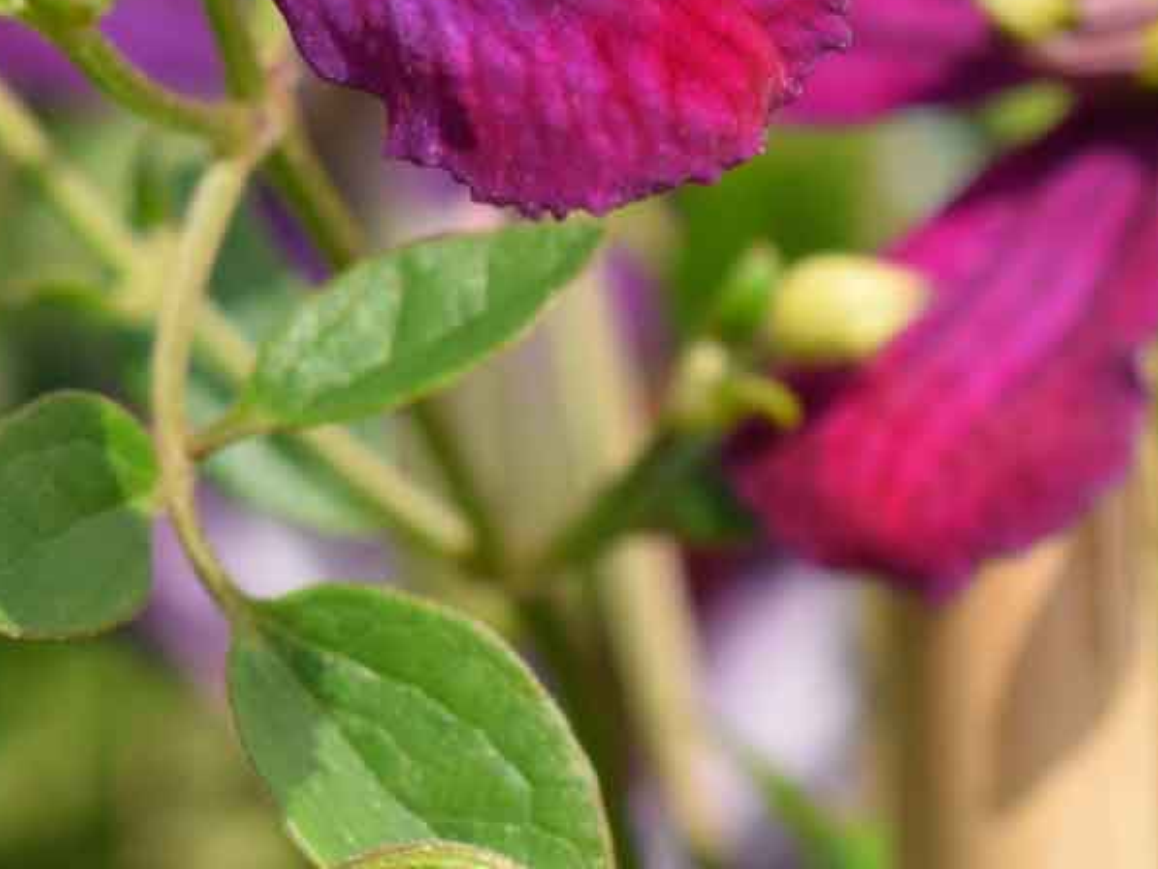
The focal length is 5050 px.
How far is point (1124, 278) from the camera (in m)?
0.228
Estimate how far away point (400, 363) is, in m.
0.202
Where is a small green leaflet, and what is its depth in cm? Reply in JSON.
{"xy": [410, 321], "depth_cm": 20.4}
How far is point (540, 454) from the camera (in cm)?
27.3
